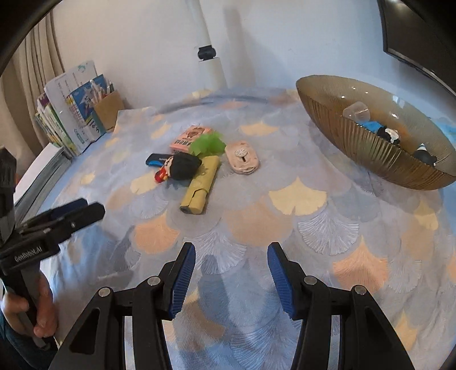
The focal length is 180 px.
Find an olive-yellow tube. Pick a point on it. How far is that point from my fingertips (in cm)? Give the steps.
Where the fingertips would meet: pixel (230, 249), depth ~ 12.9 cm
Olive-yellow tube: pixel (201, 182), depth ~ 17.8 cm
Ahead = object depth - fingertip depth = 17.8 - 12.9 = 4.9 cm
Right of the fingertips ~ -3.0 cm
Down from the fingertips ~ -5.5 cm
Straight-line distance = sqrt(ahead**2 + right**2 + down**2) = sqrt(4.9**2 + (-3.0)**2 + (-5.5)**2) = 8.0 cm
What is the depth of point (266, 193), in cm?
16.7
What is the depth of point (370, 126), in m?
0.193
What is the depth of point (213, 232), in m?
0.150
